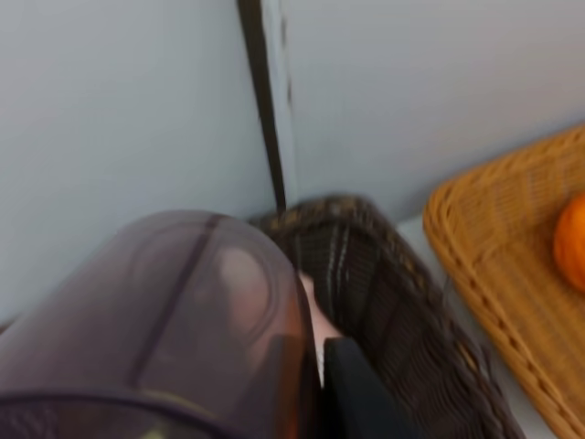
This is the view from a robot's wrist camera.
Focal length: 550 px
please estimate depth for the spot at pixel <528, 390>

27.7 cm

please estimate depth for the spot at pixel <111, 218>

34.1 cm

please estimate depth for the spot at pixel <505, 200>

39.0 cm

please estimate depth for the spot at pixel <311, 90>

30.1 cm

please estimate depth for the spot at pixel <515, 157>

37.9 cm

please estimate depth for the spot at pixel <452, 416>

29.7 cm

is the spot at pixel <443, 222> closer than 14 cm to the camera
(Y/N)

N

